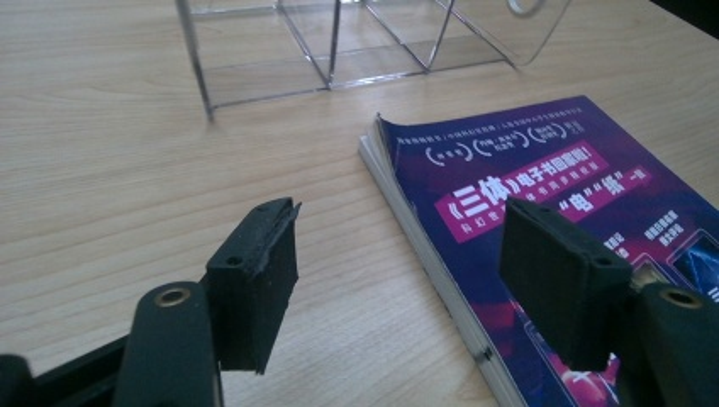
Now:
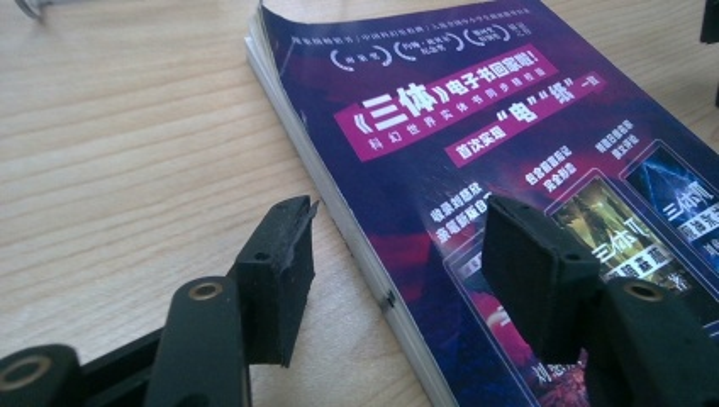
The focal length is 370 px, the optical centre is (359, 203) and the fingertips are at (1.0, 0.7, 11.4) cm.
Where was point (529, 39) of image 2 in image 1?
[583, 136]
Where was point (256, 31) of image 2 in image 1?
[374, 135]
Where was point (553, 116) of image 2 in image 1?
[607, 206]
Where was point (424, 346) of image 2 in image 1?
[517, 392]
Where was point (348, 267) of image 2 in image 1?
[446, 326]
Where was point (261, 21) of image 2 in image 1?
[379, 128]
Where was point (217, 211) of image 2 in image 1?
[349, 275]
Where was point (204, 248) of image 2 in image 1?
[341, 304]
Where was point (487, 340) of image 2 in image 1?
[563, 392]
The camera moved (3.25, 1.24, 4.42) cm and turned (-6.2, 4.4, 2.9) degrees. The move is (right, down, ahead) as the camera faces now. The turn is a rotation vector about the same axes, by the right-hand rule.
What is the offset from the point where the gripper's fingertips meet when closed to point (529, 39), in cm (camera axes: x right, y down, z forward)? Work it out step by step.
Match in image 1: (583, 136)
Lens distortion: small
Without the rotation = (583, 136) rotated by (6.2, -4.4, -2.9) degrees = (547, 87)
Shift in y = 87 - 39 = 48 px
Pixels from centre = 87 - 203 = -116 px
Depth = (focal length · move down - pixels from centre · move ahead) / shift = (370 · 1.24 - (-116) · 4.42) / 48 = (458.8 - (-512.72)) / 48 = 971.52 / 48 = 20.2 cm
Right of the camera ≈ 9.4 cm
Down from the camera ≈ -9.1 cm
Offset = (right, down, depth) - fingertips = (9.4, -9.1, 20.2) - (1.0, 0.7, 11.4) = (8.4, -9.8, 8.8) cm
Is that point where the fingertips would close? no
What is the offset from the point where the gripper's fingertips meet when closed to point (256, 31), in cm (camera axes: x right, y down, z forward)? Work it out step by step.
Match in image 1: (374, 135)
Lens distortion: small
Without the rotation = (374, 135) rotated by (6.2, -4.4, -2.9) degrees = (341, 93)
Shift in x = 341 - 256 = 85 px
Pixels from centre = 341 - 359 = -18 px
Depth = (focal length · move right - pixels from centre · move ahead) / shift = (370 · 3.25 - (-18) · 4.42) / 85 = (1202.5 - (-79.56)) / 85 = 1282.06 / 85 = 15.1 cm
Right of the camera = (x - centre x) · depth / focal length = (256 - 359) · 15.1 / 370 = -4.2 cm
Down from the camera = (y - centre y) · depth / focal length = (31 - 203) · 15.1 / 370 = -7.0 cm
Offset = (right, down, depth) - fingertips = (-4.2, -7.0, 15.1) - (1.0, 0.7, 11.4) = (-5.2, -7.7, 3.7) cm
Is that point where the fingertips would close? no
